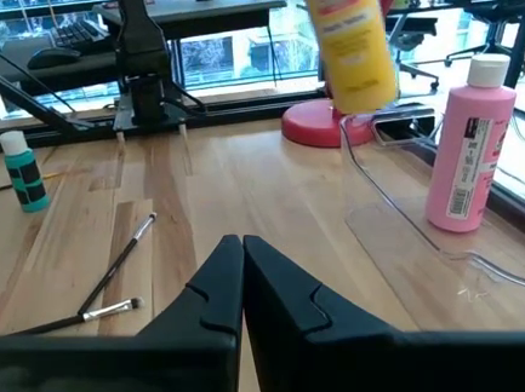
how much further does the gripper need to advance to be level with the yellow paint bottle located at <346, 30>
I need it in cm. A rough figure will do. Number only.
21
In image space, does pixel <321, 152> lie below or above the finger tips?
Above.
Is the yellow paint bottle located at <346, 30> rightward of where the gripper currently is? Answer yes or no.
Yes.
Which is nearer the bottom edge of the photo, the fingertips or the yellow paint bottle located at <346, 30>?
The fingertips.
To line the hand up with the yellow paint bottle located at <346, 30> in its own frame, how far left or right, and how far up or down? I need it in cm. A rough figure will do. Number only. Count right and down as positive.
9, -6
